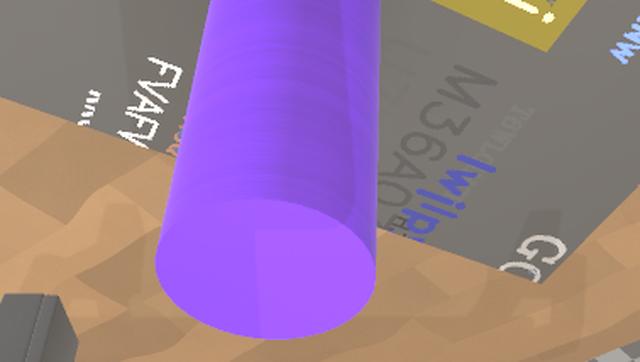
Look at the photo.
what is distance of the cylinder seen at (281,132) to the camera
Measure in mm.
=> roughly 145 millimeters
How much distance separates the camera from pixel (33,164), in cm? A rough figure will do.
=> roughly 26 centimeters
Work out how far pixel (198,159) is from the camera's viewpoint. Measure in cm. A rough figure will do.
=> roughly 15 centimeters
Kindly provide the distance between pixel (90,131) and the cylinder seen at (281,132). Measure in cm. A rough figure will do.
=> roughly 12 centimeters
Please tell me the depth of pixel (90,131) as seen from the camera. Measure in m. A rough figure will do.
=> roughly 0.25 meters
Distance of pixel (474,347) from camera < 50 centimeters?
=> yep
